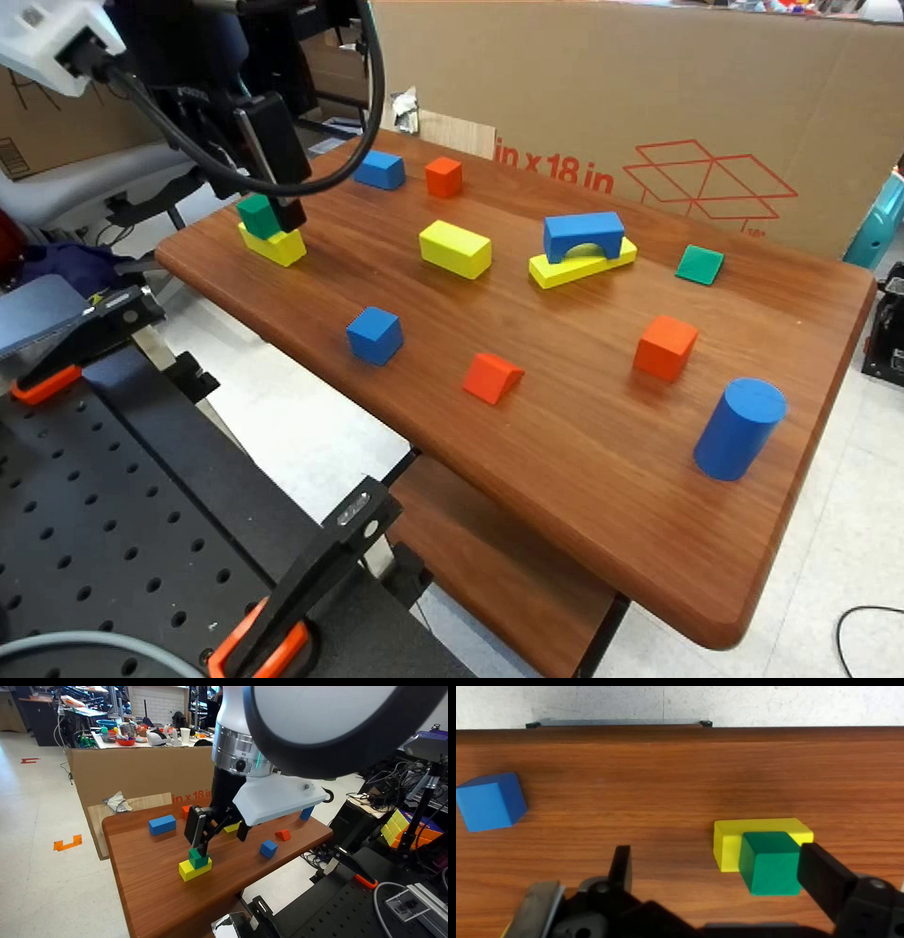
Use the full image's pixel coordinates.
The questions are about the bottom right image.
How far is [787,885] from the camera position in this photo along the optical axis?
19.0 cm

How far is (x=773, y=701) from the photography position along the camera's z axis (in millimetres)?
949

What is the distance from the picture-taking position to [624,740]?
213 mm

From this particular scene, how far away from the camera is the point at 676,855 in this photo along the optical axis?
0.799ft

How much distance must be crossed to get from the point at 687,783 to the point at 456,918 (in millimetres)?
227

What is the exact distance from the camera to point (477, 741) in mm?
207

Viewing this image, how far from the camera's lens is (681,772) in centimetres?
22.1

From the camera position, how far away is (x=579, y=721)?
0.940 meters

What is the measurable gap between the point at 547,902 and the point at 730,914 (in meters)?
0.199

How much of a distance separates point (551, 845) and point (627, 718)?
775 mm

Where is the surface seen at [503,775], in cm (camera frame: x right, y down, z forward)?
(-12.1, -2.5, 20.6)

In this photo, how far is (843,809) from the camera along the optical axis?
0.237 metres

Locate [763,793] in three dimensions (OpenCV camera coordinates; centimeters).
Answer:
(6.0, -1.3, 22.9)

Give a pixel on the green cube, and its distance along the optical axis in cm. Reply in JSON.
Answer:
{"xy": [775, 873], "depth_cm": 18.7}

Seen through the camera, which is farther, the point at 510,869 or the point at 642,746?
the point at 510,869

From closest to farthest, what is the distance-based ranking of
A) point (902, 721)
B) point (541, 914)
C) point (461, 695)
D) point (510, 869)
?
point (541, 914)
point (510, 869)
point (461, 695)
point (902, 721)

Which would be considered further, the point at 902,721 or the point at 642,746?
the point at 902,721

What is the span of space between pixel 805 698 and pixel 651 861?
35.10 inches
